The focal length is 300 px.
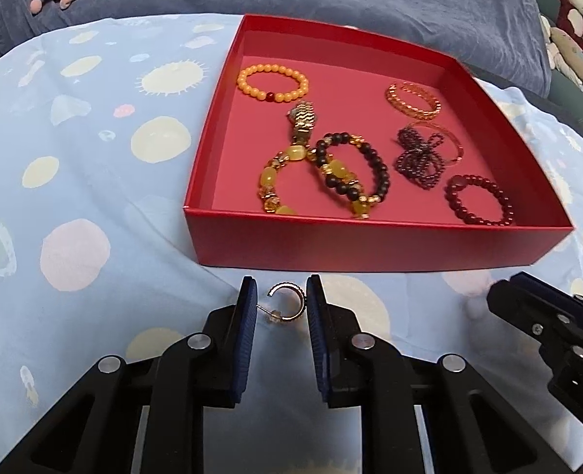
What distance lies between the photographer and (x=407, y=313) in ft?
0.490

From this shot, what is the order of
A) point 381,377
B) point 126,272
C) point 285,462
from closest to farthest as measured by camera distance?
1. point 381,377
2. point 285,462
3. point 126,272

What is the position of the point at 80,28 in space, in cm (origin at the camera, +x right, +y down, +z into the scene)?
(-34.2, -32.8, 30.5)

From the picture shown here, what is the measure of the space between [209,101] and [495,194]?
0.251m

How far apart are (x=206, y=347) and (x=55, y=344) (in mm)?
100

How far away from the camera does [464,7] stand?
0.810 m

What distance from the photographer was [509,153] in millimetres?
201

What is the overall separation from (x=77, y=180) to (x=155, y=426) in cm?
17.5

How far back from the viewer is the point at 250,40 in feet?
0.824

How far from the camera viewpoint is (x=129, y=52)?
25.8 cm

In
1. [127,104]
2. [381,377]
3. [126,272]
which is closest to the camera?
[381,377]

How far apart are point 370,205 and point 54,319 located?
0.188 metres

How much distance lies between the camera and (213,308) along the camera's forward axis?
135mm

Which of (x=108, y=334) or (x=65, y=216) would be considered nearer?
(x=108, y=334)

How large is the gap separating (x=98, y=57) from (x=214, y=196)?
0.270m

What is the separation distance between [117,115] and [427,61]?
1.036ft

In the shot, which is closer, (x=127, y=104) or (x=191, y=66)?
(x=127, y=104)

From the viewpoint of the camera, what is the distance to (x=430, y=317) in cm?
14.9

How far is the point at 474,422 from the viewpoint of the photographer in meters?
0.048

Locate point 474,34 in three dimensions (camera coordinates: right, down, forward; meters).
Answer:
(0.667, -0.690, 0.734)

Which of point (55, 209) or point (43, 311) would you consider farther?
point (55, 209)

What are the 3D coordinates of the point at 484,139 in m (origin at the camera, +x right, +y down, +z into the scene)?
(0.185, -0.087, 0.231)

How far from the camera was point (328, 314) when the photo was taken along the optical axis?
94 millimetres
